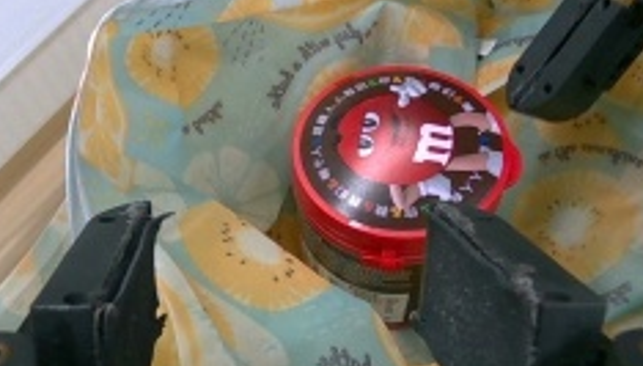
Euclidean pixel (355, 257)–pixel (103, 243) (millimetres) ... 107
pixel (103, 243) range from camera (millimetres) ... 85
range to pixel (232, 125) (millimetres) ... 215
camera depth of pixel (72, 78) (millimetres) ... 245
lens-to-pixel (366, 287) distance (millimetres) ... 192
